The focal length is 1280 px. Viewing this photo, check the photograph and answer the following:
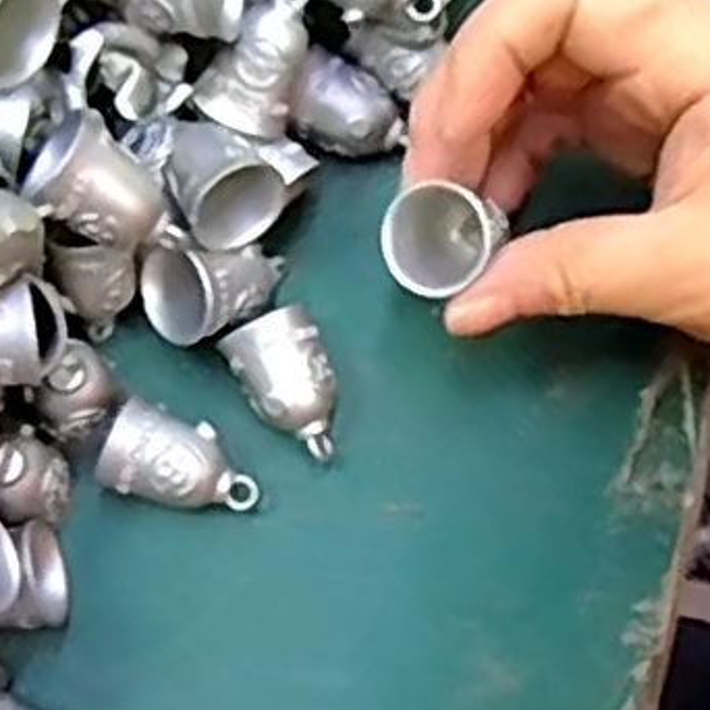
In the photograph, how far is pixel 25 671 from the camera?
300 mm

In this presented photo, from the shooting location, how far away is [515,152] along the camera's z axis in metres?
0.315

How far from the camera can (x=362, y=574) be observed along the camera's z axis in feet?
1.022

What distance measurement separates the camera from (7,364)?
0.261m

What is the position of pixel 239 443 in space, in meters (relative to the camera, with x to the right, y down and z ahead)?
(-0.029, 0.022, 0.318)

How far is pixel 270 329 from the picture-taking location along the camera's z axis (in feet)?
1.012

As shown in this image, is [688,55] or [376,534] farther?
[376,534]

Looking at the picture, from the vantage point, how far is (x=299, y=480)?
31.7cm

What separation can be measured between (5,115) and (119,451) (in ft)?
0.263

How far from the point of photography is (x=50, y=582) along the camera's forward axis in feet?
0.998

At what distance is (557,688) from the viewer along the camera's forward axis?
304 millimetres

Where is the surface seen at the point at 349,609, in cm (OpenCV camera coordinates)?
(-0.1, 6.2, 30.9)

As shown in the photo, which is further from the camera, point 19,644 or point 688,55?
point 19,644

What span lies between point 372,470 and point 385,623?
1.48 inches

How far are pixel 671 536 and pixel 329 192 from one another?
123 mm

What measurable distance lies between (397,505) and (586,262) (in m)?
0.079

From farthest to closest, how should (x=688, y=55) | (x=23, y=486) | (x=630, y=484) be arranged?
(x=630, y=484), (x=23, y=486), (x=688, y=55)

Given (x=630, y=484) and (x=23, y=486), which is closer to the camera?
(x=23, y=486)

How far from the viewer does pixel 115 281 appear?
0.307m

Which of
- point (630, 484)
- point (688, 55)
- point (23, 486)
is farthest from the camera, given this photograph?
point (630, 484)

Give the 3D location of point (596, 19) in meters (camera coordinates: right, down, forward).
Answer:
(0.048, -0.066, 0.257)

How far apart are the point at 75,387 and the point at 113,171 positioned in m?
0.051

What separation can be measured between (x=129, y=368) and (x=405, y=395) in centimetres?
7.0
